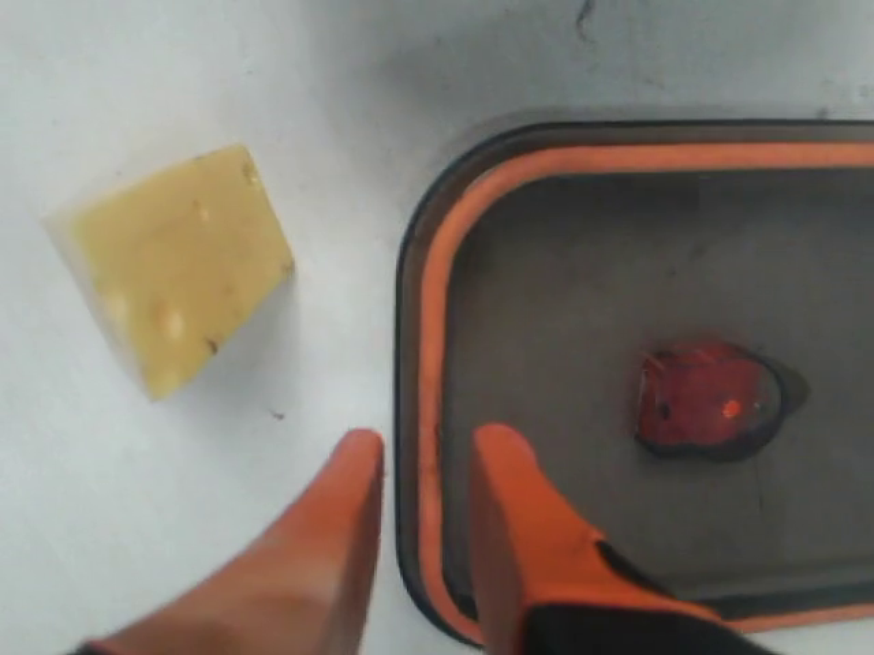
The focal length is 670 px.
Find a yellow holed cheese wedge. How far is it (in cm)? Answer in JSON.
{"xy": [180, 253], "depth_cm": 13.0}
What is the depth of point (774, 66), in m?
0.18
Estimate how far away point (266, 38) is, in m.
0.16
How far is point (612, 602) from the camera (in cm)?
6.8
